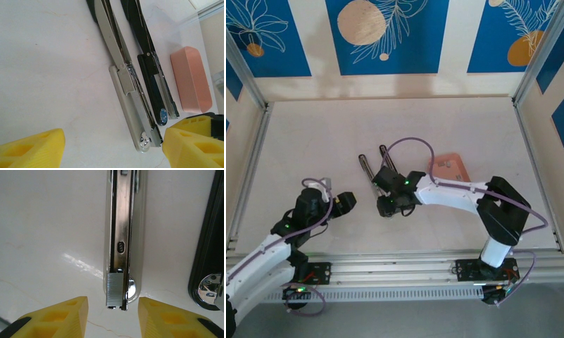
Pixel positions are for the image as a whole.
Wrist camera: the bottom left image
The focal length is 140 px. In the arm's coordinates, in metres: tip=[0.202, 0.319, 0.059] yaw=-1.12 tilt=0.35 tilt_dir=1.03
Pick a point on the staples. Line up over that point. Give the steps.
Staples: at (114, 289)
Going straight down, the gripper lands at: (115, 296)
Offset right in the picture ≈ -0.001 m
Offset up in the picture ≈ 0.006 m
Picture right, in the arm's axes = (cos(yaw), sin(yaw)) = (cos(-1.12), sin(-1.12)) = (0.436, -0.900)
Picture up, in the arm's axes = (-sin(yaw), cos(yaw)) = (0.900, 0.436)
Move = offset right · picture right + offset up · picture up = -0.001 · (0.436, -0.900) + 0.006 · (0.900, 0.436) = (0.005, 0.004) m
Goal = tip + move = (0.202, 0.319) + (0.005, 0.004) = (0.207, 0.323) m
Distance to move = √(0.005² + 0.004²) = 0.006 m
Lined up before moving (within 0.02 m)? 0.006 < 0.02, so yes
